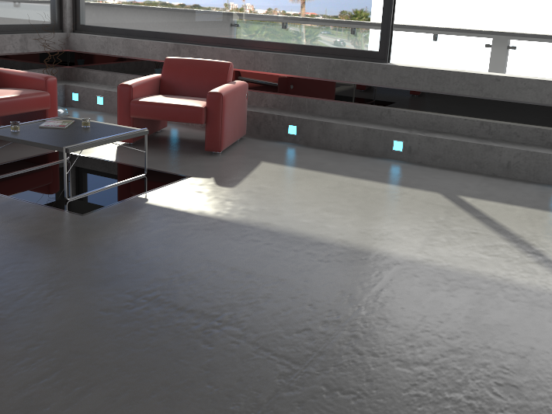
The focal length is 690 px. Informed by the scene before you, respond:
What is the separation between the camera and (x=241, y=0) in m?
8.45

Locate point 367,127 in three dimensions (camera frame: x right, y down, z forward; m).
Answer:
(1.00, -0.87, 7.49)

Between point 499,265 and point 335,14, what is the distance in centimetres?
432

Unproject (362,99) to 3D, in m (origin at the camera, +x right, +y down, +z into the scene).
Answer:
(0.99, -1.24, 7.84)

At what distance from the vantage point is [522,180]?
22.4 feet

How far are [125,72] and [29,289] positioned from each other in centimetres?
598

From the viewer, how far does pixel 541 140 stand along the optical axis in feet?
23.2

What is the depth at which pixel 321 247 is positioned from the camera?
4.73 meters

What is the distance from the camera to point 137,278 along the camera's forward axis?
13.3 feet

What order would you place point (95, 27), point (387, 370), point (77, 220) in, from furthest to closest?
point (95, 27), point (77, 220), point (387, 370)

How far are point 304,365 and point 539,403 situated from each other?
3.39 ft

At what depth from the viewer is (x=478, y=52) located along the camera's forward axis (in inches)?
373

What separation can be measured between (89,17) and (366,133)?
181 inches

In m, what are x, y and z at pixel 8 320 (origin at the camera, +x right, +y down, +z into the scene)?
(-1.35, 0.57, 3.48)

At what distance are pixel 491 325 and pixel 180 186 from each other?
3.10m

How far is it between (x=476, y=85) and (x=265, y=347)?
483cm

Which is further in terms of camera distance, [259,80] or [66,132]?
[259,80]

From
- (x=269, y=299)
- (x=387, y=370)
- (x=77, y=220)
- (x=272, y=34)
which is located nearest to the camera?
(x=387, y=370)

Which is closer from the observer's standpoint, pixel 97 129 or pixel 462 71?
pixel 97 129

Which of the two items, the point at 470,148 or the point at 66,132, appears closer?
the point at 66,132

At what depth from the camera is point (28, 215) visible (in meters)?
5.01

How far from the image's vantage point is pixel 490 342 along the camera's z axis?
11.7 ft

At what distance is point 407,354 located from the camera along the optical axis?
11.1 ft
